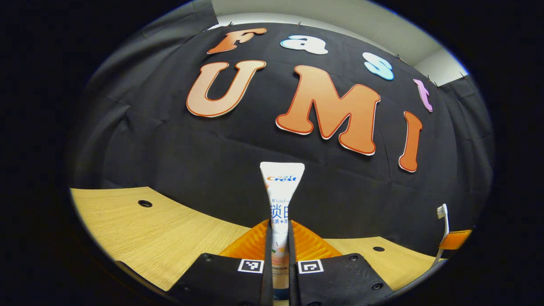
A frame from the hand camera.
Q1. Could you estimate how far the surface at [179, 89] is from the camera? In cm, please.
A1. 53.1 centimetres

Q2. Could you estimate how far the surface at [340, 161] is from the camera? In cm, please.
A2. 44.5 centimetres

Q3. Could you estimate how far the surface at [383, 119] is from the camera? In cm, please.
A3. 45.2 centimetres

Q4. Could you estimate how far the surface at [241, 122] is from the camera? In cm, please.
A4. 47.5 centimetres

